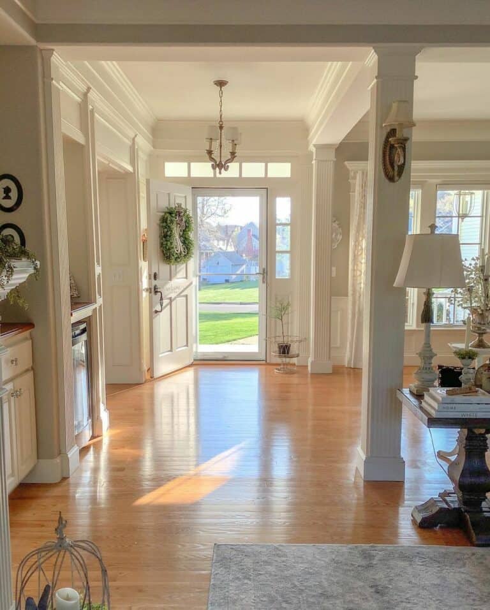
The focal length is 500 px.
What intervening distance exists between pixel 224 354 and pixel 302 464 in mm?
3225

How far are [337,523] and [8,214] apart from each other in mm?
2573

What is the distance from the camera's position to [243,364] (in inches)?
247

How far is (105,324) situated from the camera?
5250mm

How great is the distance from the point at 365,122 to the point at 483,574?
4837 millimetres

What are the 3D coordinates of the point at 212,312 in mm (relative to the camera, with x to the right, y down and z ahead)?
(-450, 109, 6805)

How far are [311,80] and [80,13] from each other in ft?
7.22

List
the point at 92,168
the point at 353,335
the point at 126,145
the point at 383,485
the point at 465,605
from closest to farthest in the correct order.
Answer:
1. the point at 465,605
2. the point at 383,485
3. the point at 92,168
4. the point at 126,145
5. the point at 353,335

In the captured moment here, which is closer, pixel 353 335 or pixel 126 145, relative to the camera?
pixel 126 145

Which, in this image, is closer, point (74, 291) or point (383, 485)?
point (383, 485)

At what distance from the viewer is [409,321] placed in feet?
20.7

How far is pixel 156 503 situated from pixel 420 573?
4.68 ft

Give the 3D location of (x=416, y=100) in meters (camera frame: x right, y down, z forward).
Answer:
(1.72, -2.05, 4.98)

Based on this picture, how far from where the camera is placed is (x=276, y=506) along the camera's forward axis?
2805 mm

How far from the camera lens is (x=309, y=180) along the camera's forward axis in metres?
6.07

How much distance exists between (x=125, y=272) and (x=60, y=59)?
8.03ft

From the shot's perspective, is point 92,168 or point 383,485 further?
point 92,168

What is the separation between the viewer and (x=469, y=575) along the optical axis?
220 centimetres

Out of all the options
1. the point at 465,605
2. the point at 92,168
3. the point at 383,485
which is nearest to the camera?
the point at 465,605

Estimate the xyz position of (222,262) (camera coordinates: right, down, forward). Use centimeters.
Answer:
(-28, -54, 637)

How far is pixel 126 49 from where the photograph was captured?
296 centimetres

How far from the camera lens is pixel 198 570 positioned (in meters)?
2.24

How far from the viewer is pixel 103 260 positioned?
17.0 ft
